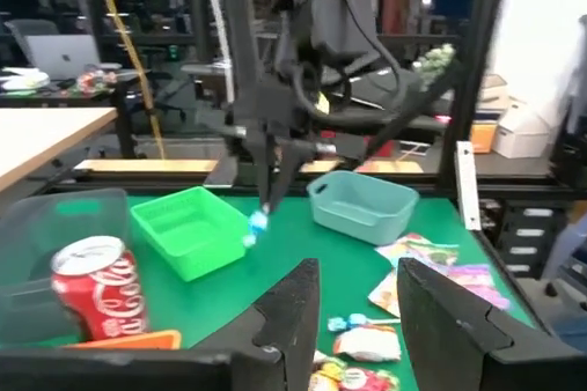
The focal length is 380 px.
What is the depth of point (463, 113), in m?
0.612
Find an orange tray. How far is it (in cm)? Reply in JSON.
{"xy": [164, 339], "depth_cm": 32.8}
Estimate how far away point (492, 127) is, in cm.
324.1
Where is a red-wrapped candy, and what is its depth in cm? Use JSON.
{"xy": [368, 385], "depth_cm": 32.6}
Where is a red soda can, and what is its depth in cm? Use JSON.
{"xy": [95, 282], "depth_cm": 30.3}
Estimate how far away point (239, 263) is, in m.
0.510
